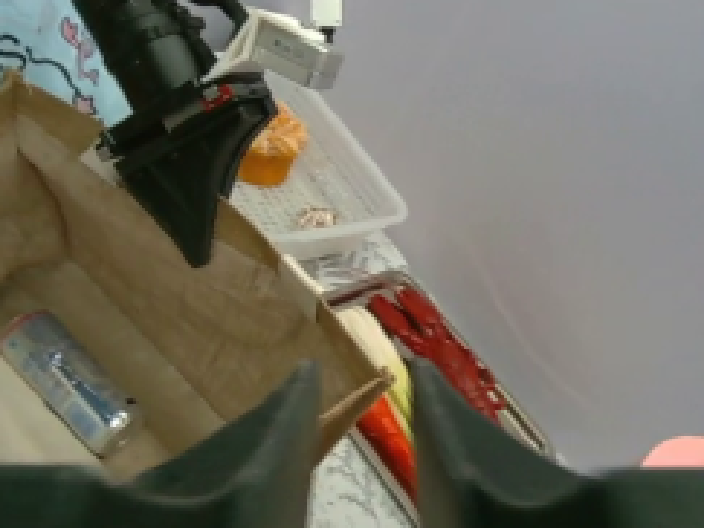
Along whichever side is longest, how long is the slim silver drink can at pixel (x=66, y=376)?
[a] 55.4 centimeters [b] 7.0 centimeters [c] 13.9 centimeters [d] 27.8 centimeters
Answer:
[c] 13.9 centimeters
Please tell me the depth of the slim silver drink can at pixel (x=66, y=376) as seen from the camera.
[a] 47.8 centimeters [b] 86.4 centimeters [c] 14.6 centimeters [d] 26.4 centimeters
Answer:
[a] 47.8 centimeters
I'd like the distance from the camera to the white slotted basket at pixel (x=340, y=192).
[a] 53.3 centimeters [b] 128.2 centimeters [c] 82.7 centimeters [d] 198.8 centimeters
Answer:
[c] 82.7 centimeters
